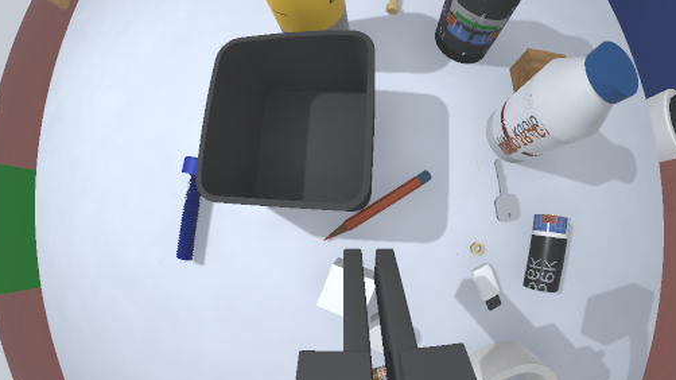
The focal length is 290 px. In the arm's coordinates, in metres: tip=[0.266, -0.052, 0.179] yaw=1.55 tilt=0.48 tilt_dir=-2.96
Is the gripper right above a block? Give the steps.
Block: at (335, 289)
Spot straight below the gripper: (370, 239)
Error right in the image ≈ -0.023 m
Error up in the image ≈ -0.033 m
Image right, in the arm's axes = (cos(yaw), sin(yaw)) = (cos(1.55), sin(1.55)) = (0.021, 1.000)
Image up, in the arm's axes = (-sin(yaw), cos(yaw)) = (-1.000, 0.021)
Move = error right * image right + error up * image up = -0.023 * (0.021, 1.000) + (-0.033) * (-1.000, 0.021) = (0.033, -0.024) m
Goal = tip + move = (0.266, -0.052) + (0.033, -0.024) = (0.299, -0.076) m
Length of the move = sqrt(0.033^2 + (-0.024)^2) = 0.041 m
Lined up (within 0.02 m)? 0.041 >= 0.02, so no
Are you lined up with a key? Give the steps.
Key: at (505, 198)
Spot straight below the gripper: (370, 239)
Error right in the image ≈ 0.114 m
Error up in the image ≈ 0.031 m
Image right, in the arm's axes = (cos(yaw), sin(yaw)) = (cos(1.55), sin(1.55)) = (0.021, 1.000)
Image up, in the arm's axes = (-sin(yaw), cos(yaw)) = (-1.000, 0.021)
Move = error right * image right + error up * image up = 0.114 * (0.021, 1.000) + 0.031 * (-1.000, 0.021) = (-0.029, 0.115) m
Goal = tip + move = (0.266, -0.052) + (-0.029, 0.115) = (0.237, 0.063) m
Length of the move = sqrt((-0.029)^2 + 0.115^2) = 0.119 m
Lined up (within 0.02 m)? 0.119 >= 0.02, so no
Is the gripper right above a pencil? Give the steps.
Pencil: at (381, 204)
Spot straight below the gripper: (370, 239)
Error right in the image ≈ 0.009 m
Error up in the image ≈ 0.027 m
Image right, in the arm's axes = (cos(yaw), sin(yaw)) = (cos(1.55), sin(1.55)) = (0.021, 1.000)
Image up, in the arm's axes = (-sin(yaw), cos(yaw)) = (-1.000, 0.021)
Move = error right * image right + error up * image up = 0.009 * (0.021, 1.000) + 0.027 * (-1.000, 0.021) = (-0.027, 0.010) m
Goal = tip + move = (0.266, -0.052) + (-0.027, 0.010) = (0.239, -0.042) m
Length of the move = sqrt((-0.027)^2 + 0.010^2) = 0.029 m
Lined up (within 0.02 m)? 0.029 >= 0.02, so no
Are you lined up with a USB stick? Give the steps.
USB stick: at (486, 286)
Spot straight below the gripper: (370, 239)
Error right in the image ≈ 0.096 m
Error up in the image ≈ -0.040 m
Image right, in the arm's axes = (cos(yaw), sin(yaw)) = (cos(1.55), sin(1.55)) = (0.021, 1.000)
Image up, in the arm's axes = (-sin(yaw), cos(yaw)) = (-1.000, 0.021)
Move = error right * image right + error up * image up = 0.096 * (0.021, 1.000) + (-0.040) * (-1.000, 0.021) = (0.042, 0.095) m
Goal = tip + move = (0.266, -0.052) + (0.042, 0.095) = (0.308, 0.043) m
Length of the move = sqrt(0.042^2 + 0.095^2) = 0.104 m
Lined up (within 0.02 m)? 0.104 >= 0.02, so no
